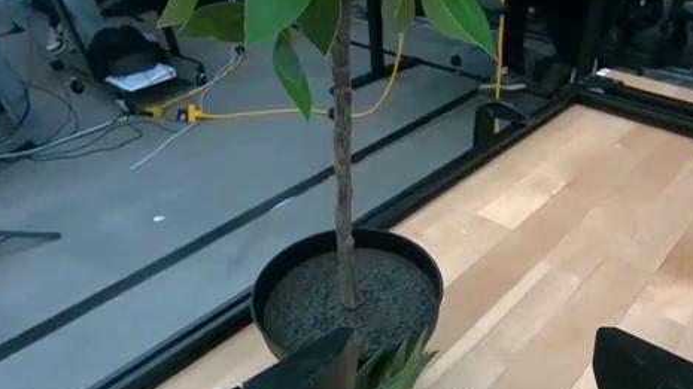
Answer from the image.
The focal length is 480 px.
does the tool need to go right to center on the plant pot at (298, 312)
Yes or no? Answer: no
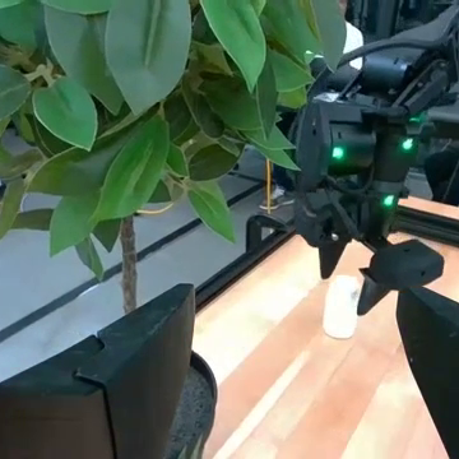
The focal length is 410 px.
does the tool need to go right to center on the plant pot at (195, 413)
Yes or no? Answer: no
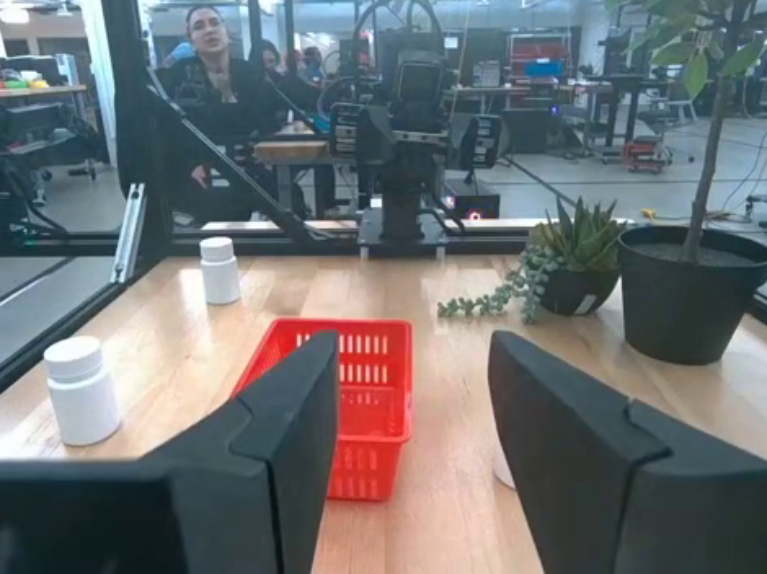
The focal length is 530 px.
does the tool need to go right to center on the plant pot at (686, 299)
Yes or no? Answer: yes
